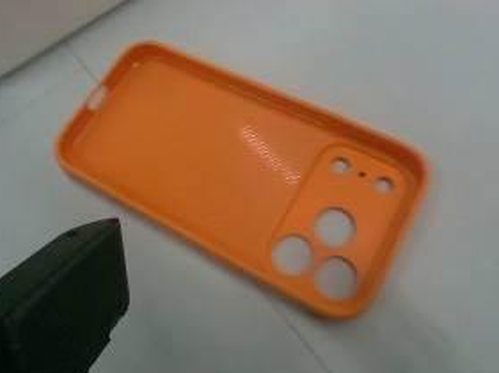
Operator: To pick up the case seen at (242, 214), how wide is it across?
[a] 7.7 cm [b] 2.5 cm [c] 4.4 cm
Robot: a
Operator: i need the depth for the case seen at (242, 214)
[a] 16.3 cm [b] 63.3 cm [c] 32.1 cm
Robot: a
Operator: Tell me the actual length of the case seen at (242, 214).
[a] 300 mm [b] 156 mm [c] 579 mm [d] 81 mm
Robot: b
